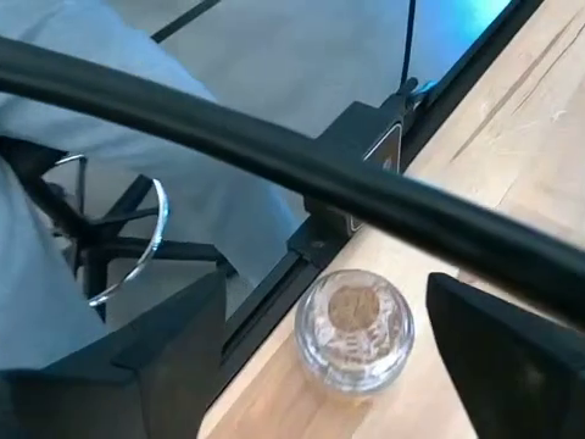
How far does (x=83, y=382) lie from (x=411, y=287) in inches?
6.62

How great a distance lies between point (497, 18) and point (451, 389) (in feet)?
0.916

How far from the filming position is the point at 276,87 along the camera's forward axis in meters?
1.395

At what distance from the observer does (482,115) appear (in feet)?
0.816

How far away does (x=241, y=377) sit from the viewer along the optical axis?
17.6 centimetres

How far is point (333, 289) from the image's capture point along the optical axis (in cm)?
19.0

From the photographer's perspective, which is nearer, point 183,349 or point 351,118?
point 183,349

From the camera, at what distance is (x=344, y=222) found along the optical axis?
0.193 metres

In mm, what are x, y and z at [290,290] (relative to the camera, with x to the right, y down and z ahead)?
(-1, 35, 196)

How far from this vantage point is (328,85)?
1.372 m

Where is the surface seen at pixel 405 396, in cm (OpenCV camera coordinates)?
(4.8, 7.5, 16.5)

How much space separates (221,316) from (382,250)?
124 millimetres

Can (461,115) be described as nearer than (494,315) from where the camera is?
No

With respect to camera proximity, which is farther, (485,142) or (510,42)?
(510,42)

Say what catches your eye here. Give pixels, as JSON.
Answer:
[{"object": "tiny clear jar", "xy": [356, 331]}]

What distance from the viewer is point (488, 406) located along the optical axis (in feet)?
0.256

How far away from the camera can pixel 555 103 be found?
0.249 meters

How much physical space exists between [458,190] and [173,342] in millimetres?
191
